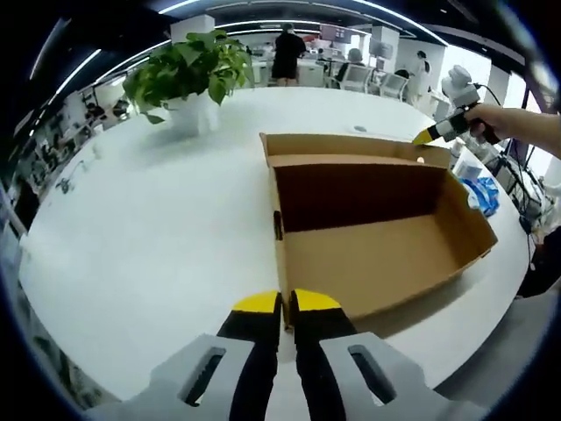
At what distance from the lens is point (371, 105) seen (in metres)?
0.696

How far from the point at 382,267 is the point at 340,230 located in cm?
7.5

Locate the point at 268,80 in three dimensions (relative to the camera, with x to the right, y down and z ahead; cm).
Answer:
(-28.6, -196.4, 233.1)

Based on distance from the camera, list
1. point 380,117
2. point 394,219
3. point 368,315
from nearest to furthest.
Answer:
point 368,315
point 394,219
point 380,117

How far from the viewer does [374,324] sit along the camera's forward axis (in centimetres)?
15.9

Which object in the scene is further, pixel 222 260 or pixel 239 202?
pixel 239 202

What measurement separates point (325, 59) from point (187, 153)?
10.597 ft

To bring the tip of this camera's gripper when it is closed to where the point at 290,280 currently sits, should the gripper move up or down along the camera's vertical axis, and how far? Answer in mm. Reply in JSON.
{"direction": "down", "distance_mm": 26}

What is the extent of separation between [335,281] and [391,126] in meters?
0.595

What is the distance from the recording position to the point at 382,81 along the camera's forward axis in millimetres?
2175

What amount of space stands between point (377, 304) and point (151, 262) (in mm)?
293

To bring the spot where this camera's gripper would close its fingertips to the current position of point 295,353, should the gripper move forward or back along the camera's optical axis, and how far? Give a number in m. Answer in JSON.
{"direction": "forward", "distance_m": 0.021}

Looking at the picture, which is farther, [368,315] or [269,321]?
[368,315]

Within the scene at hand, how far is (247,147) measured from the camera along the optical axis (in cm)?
38.9

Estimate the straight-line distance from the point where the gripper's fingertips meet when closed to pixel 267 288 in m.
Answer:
0.082

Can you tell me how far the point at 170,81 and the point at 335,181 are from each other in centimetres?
40.2

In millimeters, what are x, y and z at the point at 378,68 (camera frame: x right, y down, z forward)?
(1771, -2729, 2515)

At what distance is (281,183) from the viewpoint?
0.645 feet

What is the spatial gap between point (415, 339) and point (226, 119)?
67.3 centimetres

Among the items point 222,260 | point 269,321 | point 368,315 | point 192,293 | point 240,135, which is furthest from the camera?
point 240,135

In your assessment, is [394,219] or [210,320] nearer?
[210,320]

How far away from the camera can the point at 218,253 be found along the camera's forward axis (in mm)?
221

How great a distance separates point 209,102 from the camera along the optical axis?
1.318 ft

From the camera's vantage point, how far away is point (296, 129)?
1.497ft

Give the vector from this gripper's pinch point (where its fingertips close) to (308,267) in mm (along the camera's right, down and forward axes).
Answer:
(27, 16, 76)

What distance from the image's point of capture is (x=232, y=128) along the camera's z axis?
1.523 feet

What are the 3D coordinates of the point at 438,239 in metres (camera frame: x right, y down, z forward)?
(0.246, 0.050, 0.224)
